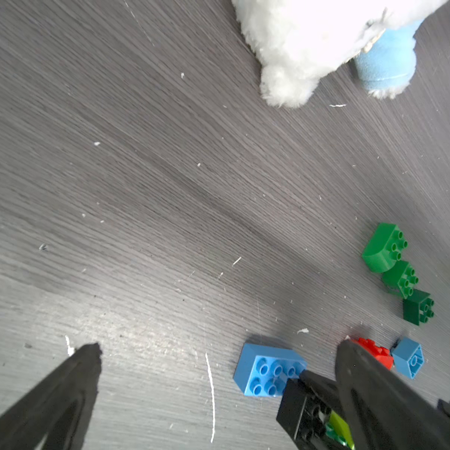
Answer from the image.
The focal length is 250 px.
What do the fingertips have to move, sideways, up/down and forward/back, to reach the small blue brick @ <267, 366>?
43 mm right, then 109 mm down, then 71 mm forward
